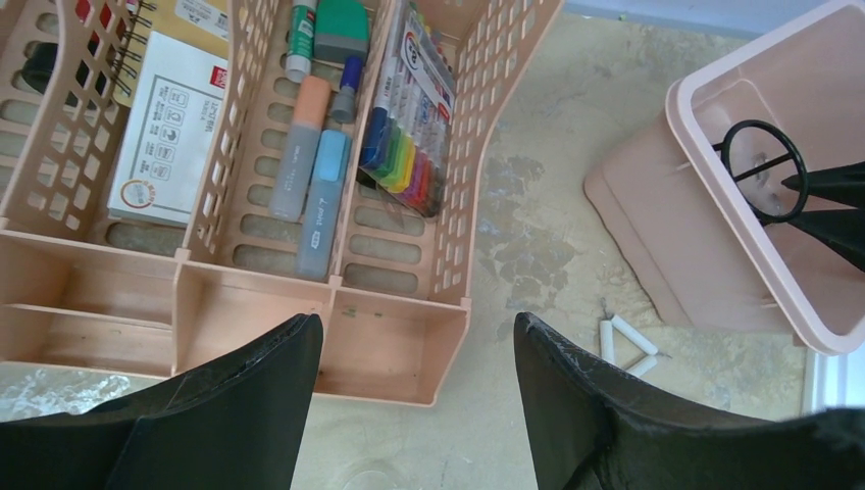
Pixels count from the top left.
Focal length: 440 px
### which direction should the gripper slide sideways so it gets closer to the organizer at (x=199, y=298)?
Left.

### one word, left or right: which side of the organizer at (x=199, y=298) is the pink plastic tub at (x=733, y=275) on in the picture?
Right.

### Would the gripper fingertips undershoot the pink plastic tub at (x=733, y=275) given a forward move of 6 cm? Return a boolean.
True

